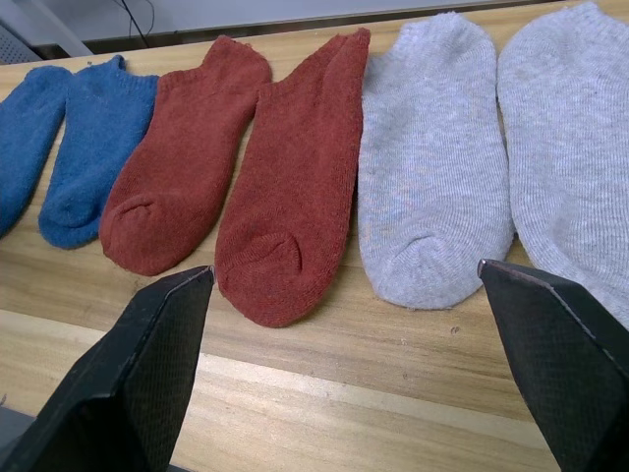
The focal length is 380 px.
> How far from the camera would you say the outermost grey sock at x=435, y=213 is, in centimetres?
19.0 centimetres.
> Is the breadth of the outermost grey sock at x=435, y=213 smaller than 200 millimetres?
Yes.
